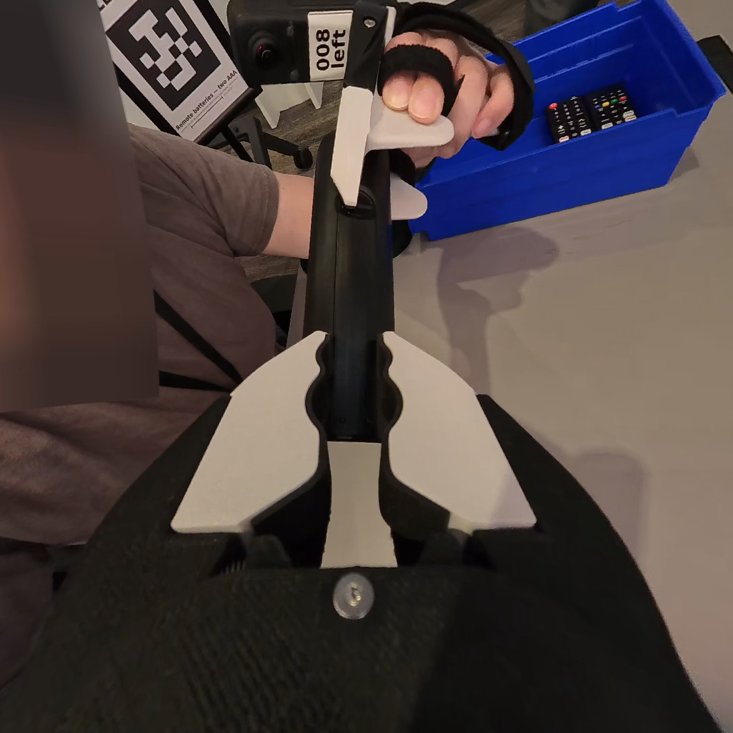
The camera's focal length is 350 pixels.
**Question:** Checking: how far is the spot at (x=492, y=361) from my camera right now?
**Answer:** 15.0 inches from the camera.

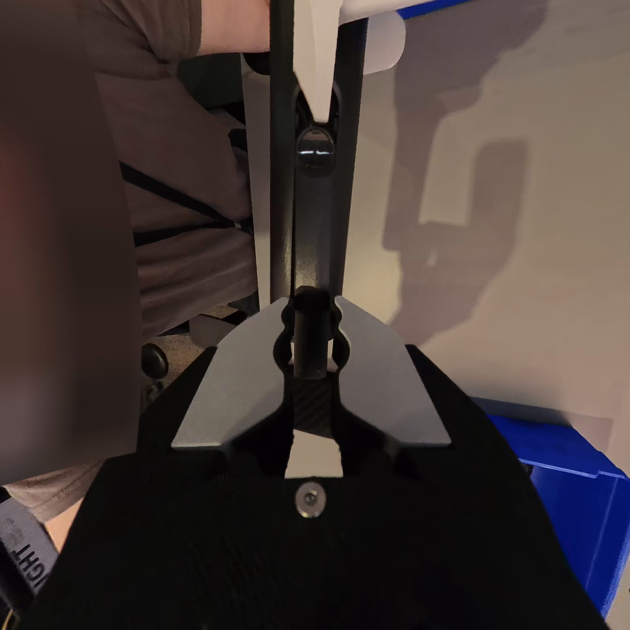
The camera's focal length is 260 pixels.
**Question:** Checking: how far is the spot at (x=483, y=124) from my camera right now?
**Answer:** 12.0 inches from the camera.

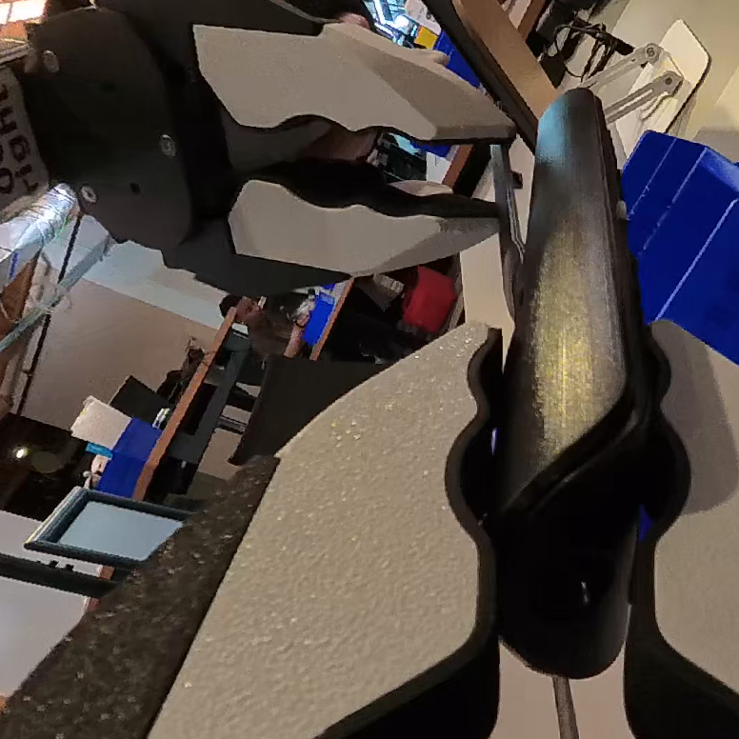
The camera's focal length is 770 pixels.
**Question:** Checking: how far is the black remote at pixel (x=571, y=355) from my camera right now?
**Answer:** 3.9 inches from the camera.

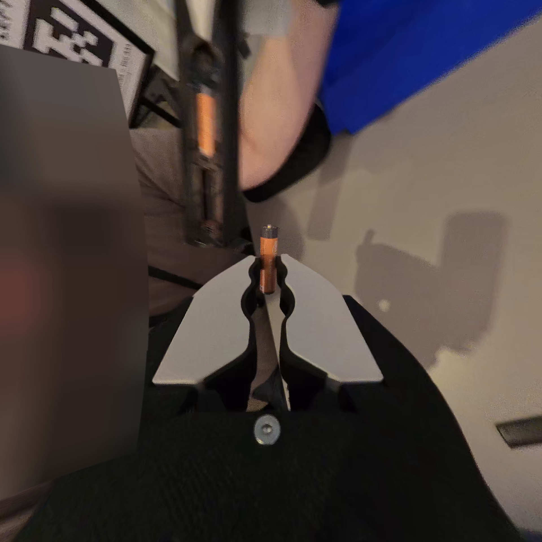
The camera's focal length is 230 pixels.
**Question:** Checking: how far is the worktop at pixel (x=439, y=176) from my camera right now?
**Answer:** 10.7 inches from the camera.

